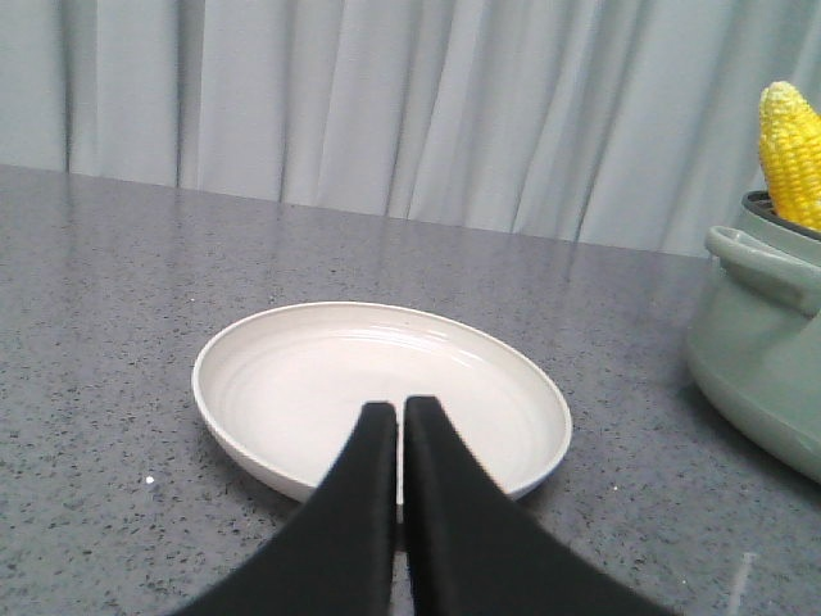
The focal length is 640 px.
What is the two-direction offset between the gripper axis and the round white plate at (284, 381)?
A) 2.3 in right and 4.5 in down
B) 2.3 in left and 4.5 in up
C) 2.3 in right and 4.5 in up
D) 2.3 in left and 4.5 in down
D)
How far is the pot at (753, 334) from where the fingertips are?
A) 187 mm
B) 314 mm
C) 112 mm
B)
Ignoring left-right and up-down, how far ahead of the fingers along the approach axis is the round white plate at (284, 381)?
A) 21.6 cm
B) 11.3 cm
A)
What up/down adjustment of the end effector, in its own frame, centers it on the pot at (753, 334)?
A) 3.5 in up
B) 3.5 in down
B)
